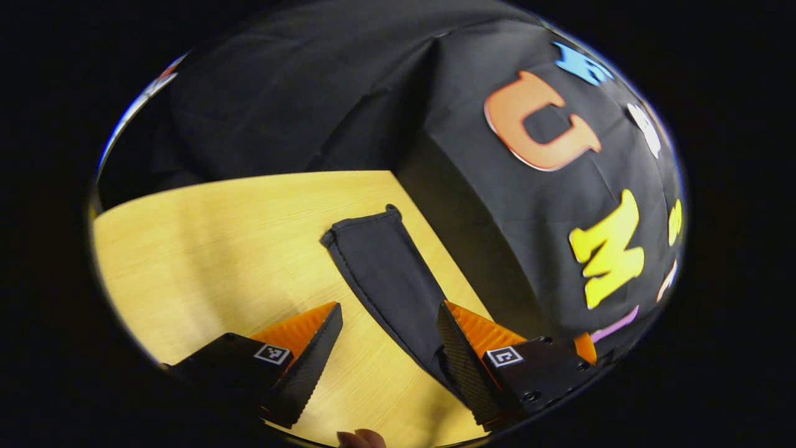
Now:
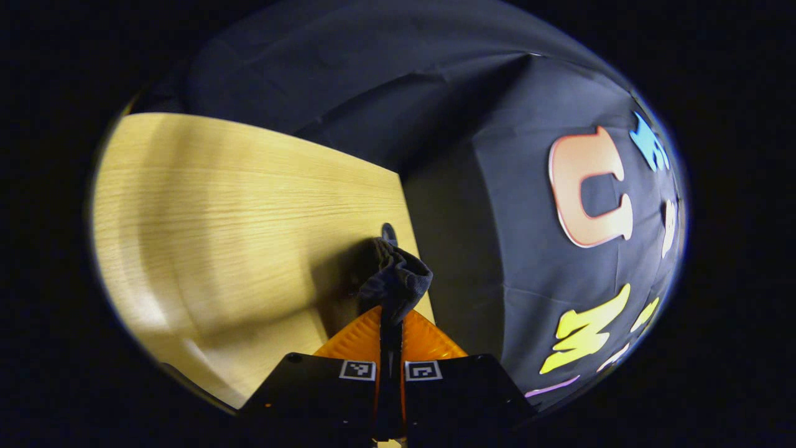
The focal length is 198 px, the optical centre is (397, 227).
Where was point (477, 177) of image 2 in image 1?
[441, 153]
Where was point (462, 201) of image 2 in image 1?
[439, 176]
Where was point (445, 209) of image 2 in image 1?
[431, 187]
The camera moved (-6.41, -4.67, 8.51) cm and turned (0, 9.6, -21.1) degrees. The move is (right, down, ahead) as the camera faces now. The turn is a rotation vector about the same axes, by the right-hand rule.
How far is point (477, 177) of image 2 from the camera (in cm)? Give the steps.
Match in image 1: (441, 153)
Lens distortion: too large to triangulate
Depth: about 36.0 cm
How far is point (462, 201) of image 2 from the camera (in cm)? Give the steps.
Match in image 1: (439, 176)
Lens distortion: too large to triangulate
Depth: about 39.4 cm
